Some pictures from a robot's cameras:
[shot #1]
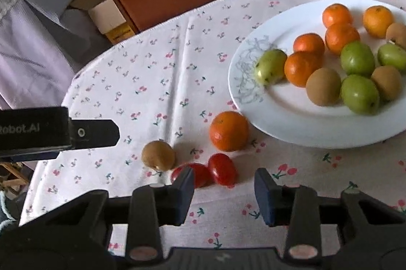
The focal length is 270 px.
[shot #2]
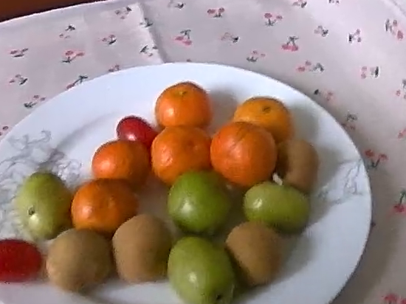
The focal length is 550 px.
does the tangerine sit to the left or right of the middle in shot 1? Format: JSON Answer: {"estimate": "right"}
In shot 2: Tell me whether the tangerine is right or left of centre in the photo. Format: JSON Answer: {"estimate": "left"}
